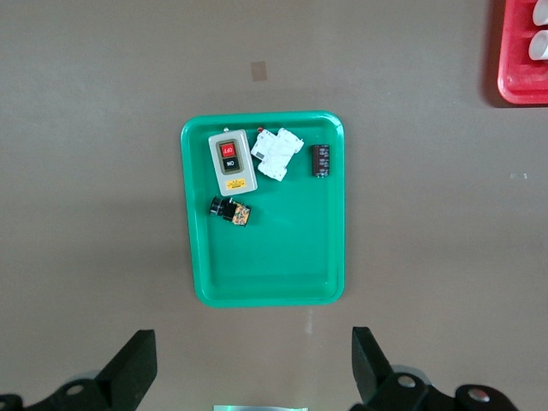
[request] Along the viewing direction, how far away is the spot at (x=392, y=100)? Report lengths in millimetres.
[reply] Around 544 millimetres
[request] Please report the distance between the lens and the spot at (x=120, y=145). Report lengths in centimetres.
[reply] Around 57 centimetres
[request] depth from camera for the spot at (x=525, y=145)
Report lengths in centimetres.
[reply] Around 56 centimetres
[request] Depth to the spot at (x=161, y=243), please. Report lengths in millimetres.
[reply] Around 601 millimetres
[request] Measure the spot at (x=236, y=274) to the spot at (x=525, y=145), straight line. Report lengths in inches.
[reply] Around 21 inches
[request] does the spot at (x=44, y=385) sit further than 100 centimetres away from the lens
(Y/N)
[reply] N
